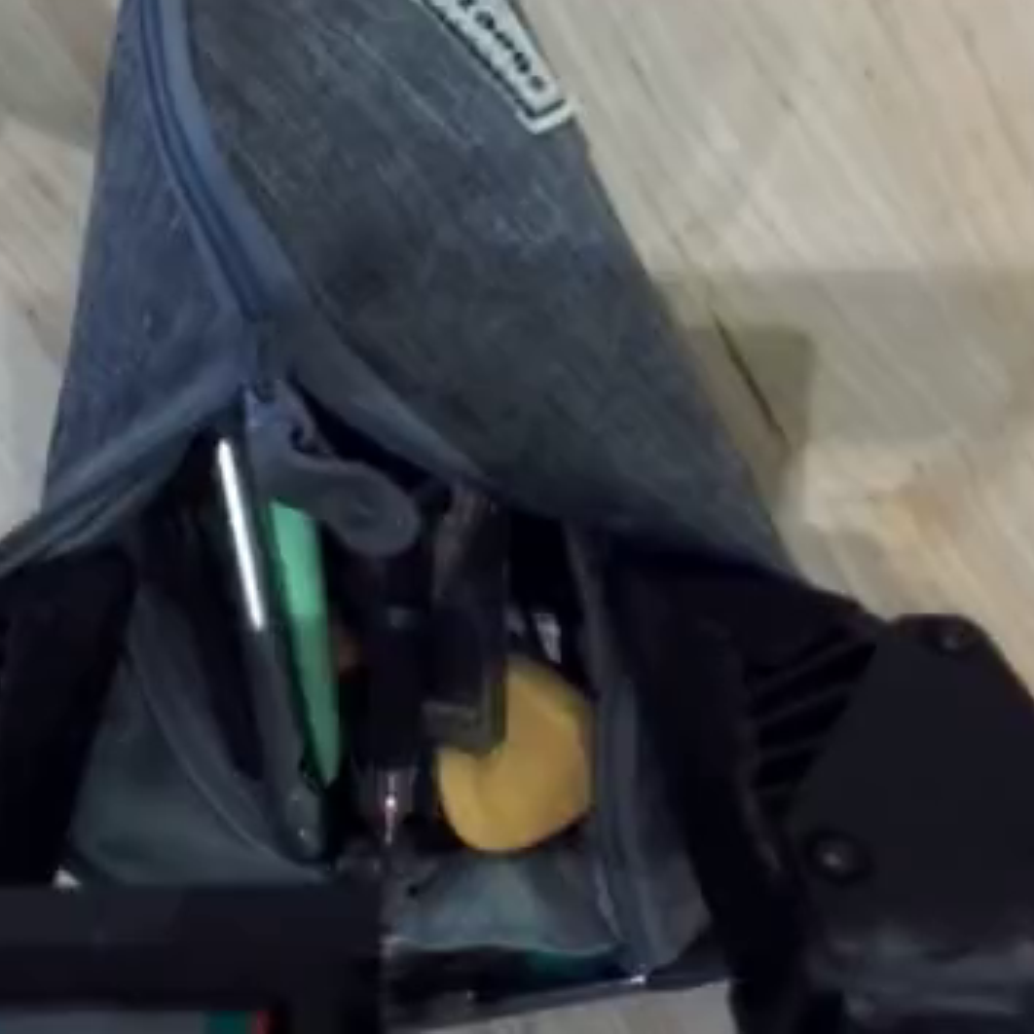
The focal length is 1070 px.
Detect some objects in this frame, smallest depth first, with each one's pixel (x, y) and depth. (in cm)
1. green pen: [296, 547]; 18.2 cm
2. black silver pen: [395, 600]; 18.3 cm
3. black marker: [296, 807]; 19.2 cm
4. yellow round object: [535, 784]; 22.0 cm

